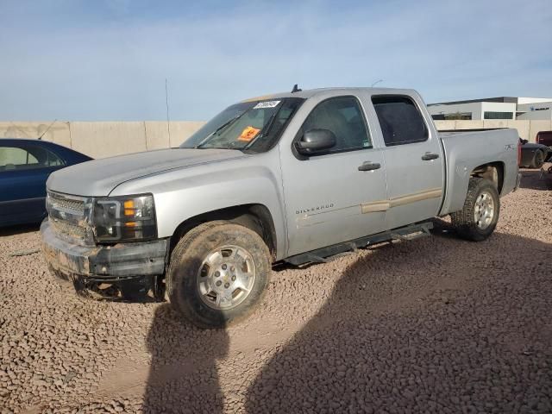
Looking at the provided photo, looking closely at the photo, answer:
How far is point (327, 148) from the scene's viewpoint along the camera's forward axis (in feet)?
12.3

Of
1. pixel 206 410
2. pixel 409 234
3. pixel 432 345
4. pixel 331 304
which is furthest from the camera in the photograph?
pixel 409 234

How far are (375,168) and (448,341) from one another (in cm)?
173

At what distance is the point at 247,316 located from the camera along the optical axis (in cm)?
346

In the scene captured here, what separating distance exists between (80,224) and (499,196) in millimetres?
5291

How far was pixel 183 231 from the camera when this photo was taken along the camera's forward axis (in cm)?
338

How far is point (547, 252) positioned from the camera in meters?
4.97

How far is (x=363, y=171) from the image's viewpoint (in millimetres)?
4043

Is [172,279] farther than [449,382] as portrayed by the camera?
Yes

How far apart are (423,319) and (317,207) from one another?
126cm

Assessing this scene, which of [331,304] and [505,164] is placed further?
[505,164]

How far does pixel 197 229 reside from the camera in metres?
3.28

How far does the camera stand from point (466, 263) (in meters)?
4.73

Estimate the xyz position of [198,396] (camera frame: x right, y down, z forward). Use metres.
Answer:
(-0.47, 1.14, 2.57)

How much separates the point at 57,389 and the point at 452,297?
125 inches

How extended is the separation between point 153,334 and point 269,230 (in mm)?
1247

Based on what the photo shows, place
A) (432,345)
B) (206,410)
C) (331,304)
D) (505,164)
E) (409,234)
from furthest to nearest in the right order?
(505,164) > (409,234) > (331,304) > (432,345) > (206,410)

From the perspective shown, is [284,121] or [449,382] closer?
[449,382]

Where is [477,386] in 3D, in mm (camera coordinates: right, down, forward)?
(1180, 1054, 2496)

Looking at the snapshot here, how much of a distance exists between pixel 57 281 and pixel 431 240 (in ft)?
14.7

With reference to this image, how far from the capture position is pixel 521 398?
2.38m

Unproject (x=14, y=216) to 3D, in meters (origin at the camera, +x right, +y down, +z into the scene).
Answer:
(-3.81, 0.13, 6.20)

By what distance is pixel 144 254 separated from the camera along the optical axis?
9.87 feet
